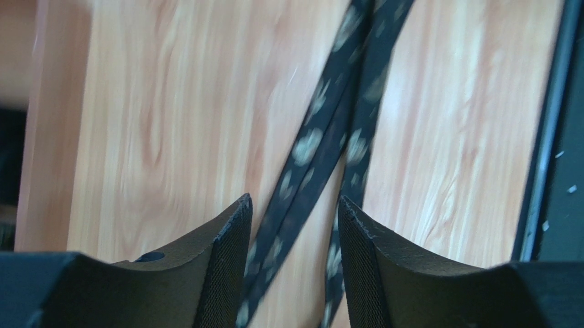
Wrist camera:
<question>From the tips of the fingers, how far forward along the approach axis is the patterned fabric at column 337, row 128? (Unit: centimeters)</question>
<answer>12.5 cm.</answer>
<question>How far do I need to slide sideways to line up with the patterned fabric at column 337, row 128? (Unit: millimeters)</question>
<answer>39 mm to the right.</answer>
